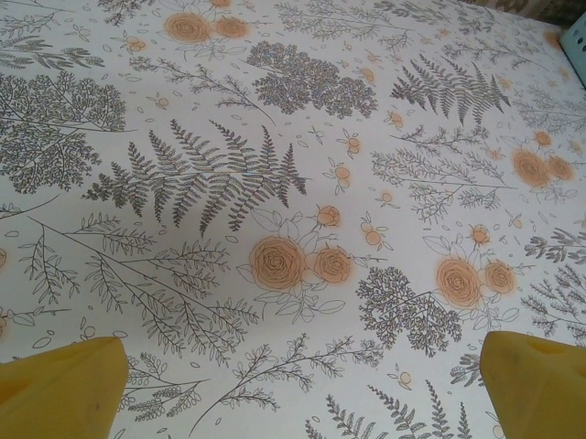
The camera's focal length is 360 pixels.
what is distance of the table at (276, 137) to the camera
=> That's 299 millimetres.
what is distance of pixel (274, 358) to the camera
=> That's 224 millimetres.
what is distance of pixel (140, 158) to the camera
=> That's 259 millimetres.
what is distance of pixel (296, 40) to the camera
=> That's 358 millimetres.
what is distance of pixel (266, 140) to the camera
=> That's 295 millimetres.
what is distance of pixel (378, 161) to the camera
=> That's 316 millimetres.
